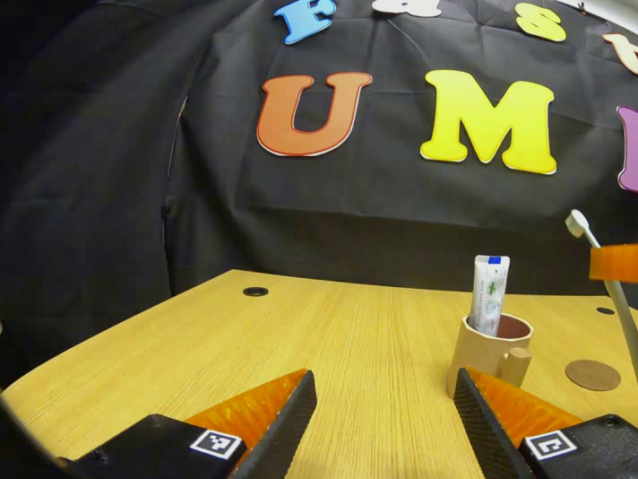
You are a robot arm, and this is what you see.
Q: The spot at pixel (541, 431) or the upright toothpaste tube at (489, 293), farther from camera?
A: The upright toothpaste tube at (489, 293).
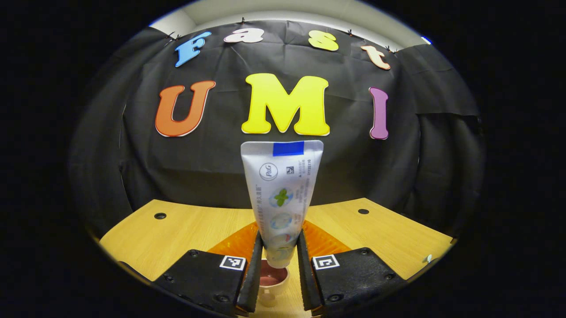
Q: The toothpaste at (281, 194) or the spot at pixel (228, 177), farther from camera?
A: The spot at pixel (228, 177).
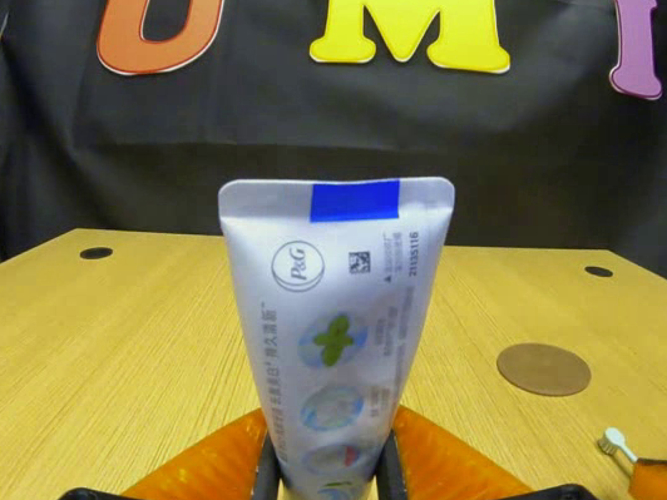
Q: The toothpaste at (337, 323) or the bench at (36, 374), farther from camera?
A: The bench.
